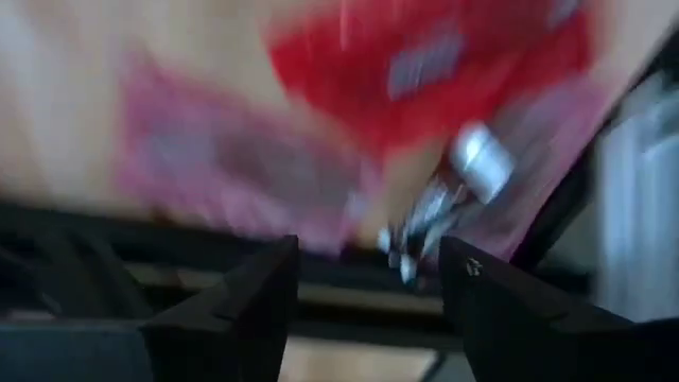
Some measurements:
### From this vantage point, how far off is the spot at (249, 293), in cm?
The image puts the spot at (249, 293) at a depth of 6.7 cm.

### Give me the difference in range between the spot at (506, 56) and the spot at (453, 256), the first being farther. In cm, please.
Behind the spot at (453, 256), at a greater camera distance, sits the spot at (506, 56), by 3.7 cm.

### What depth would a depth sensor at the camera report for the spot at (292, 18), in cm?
The spot at (292, 18) sits 12.5 cm from the camera.

